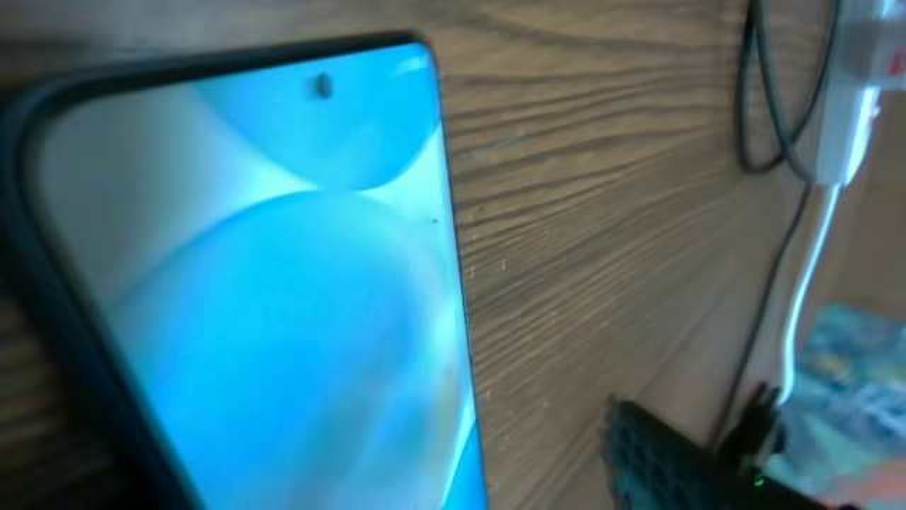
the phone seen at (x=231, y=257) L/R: Left.
